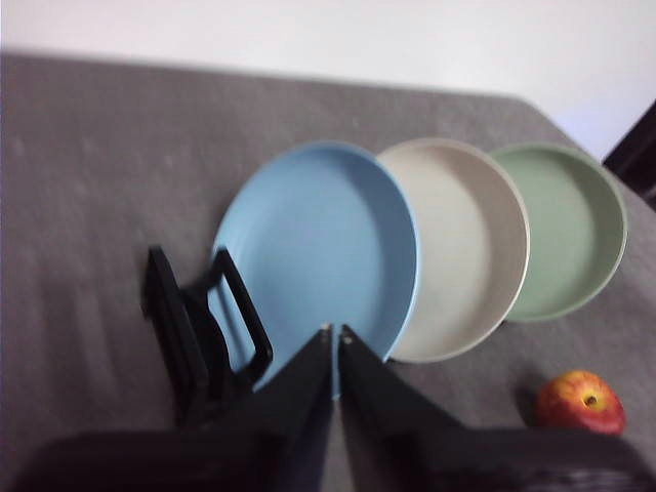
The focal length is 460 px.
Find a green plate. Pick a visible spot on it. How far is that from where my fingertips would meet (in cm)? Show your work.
Where the fingertips would meet: at (335, 340), depth ≈ 13.3 cm
Green plate: at (575, 207), depth ≈ 49.8 cm
Ahead = object depth - fingertip depth = 49.8 - 13.3 = 36.5 cm
Right of the fingertips ≈ 25.5 cm
Down from the fingertips ≈ -6.8 cm
Distance = sqrt(ahead^2 + right^2 + down^2) = sqrt(36.5^2 + 25.5^2 + (-6.8)^2) = 45.0 cm
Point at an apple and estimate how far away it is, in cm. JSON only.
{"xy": [577, 399], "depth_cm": 42.2}
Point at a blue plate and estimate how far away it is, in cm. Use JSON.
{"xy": [318, 233], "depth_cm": 38.3}
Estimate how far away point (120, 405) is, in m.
0.339
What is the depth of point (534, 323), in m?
0.552
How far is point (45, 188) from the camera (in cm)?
44.8
